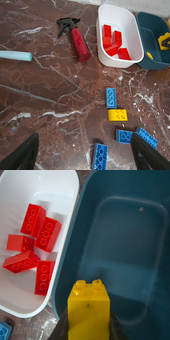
required lateral move for the teal tub at (131,243): right
fingertip distance (the yellow brick at (88,311)) (millimeters): 24
remaining gripper advance to the teal tub at (131,243) (millimeters): 110
